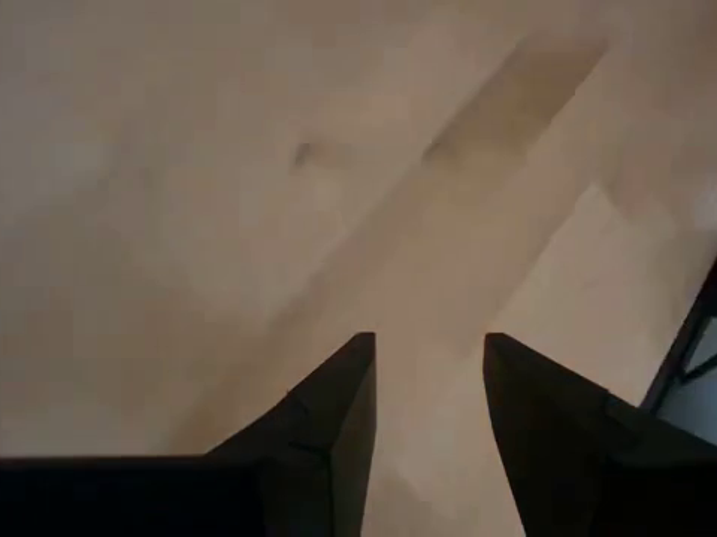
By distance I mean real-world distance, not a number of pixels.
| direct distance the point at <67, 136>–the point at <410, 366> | 16.5 centimeters. |
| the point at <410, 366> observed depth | 22.6 centimeters. |
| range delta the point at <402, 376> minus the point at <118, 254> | 4.2 centimeters. |
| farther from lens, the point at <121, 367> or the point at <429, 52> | The point at <429, 52>. |
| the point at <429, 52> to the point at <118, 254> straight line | 16.7 centimeters. |
